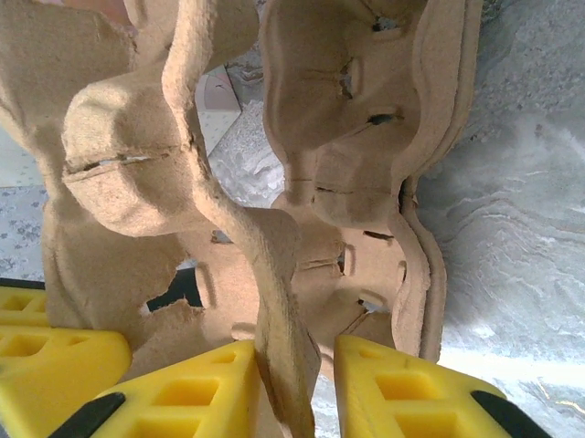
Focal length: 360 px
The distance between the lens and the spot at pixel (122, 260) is 5.1 inches.
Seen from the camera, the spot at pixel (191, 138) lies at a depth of 3.2 inches.
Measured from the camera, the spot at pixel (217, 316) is 5.6 inches away.
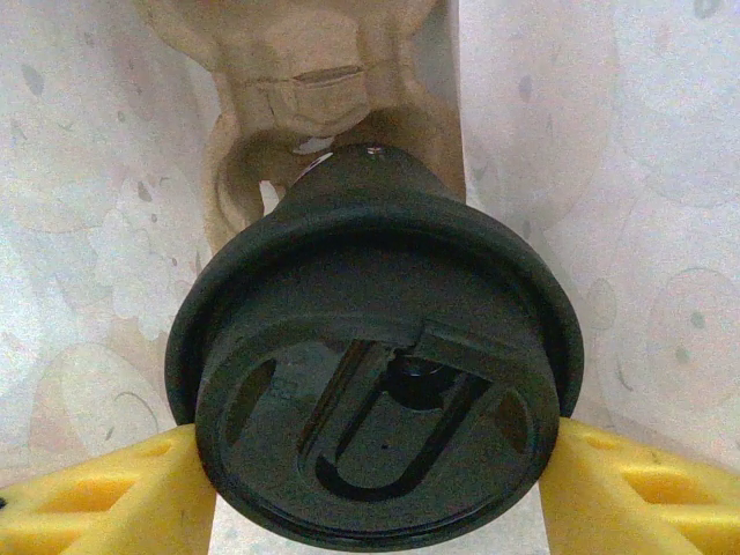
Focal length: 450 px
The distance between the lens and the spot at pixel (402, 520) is 3.7 inches.
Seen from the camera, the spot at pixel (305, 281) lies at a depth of 3.0 inches.
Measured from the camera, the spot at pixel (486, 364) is 2.9 inches away.
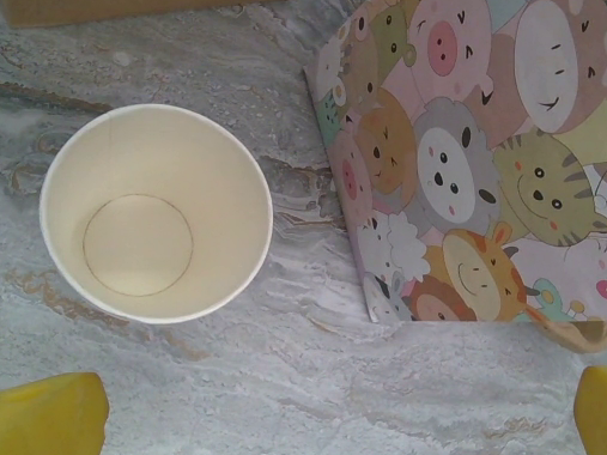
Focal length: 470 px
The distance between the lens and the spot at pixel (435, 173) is 10.0 inches.
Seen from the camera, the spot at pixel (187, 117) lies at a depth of 7.9 inches.
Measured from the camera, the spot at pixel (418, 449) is 14.3 inches away.
